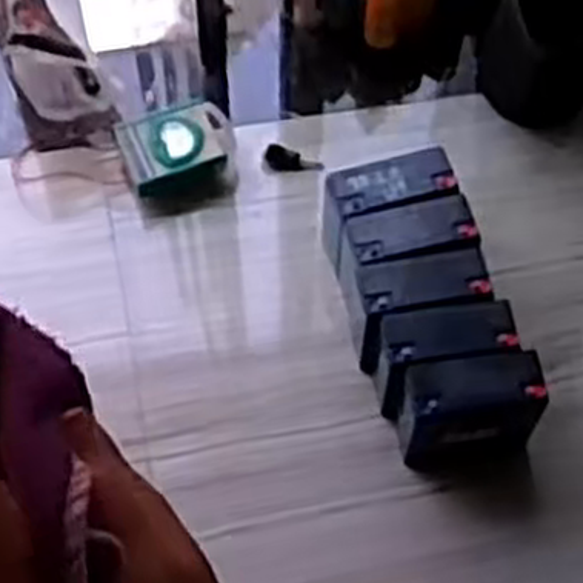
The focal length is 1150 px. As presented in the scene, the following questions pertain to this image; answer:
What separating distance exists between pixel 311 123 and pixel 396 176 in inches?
22.09

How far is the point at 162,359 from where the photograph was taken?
1.667m

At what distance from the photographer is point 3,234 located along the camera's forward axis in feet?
5.890

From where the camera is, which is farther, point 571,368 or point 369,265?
point 571,368

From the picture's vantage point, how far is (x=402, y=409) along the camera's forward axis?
4.949 ft

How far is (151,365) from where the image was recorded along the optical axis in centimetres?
166.6

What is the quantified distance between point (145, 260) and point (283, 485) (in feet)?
1.320

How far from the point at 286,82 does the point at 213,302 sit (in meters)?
0.571

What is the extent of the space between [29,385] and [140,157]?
136.2cm

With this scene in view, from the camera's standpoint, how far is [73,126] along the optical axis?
1785 millimetres

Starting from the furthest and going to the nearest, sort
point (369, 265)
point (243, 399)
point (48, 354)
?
point (243, 399), point (369, 265), point (48, 354)

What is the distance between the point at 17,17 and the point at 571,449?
103.3 cm

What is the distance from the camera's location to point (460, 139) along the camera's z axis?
196.5 cm

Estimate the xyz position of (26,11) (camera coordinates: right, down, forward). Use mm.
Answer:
(-362, -385, 1646)

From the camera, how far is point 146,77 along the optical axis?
180.2 cm

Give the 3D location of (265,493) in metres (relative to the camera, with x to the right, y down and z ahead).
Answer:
(-0.037, 0.287, 1.641)

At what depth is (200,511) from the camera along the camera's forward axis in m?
1.643

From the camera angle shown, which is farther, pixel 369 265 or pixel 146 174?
pixel 146 174

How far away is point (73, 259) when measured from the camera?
72.42 inches

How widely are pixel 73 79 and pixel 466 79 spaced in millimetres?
678

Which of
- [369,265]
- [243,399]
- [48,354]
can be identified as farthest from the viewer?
[243,399]

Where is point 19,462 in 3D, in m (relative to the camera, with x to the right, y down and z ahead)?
(-0.086, 0.054, 0.374)

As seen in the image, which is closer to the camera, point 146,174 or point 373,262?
point 373,262
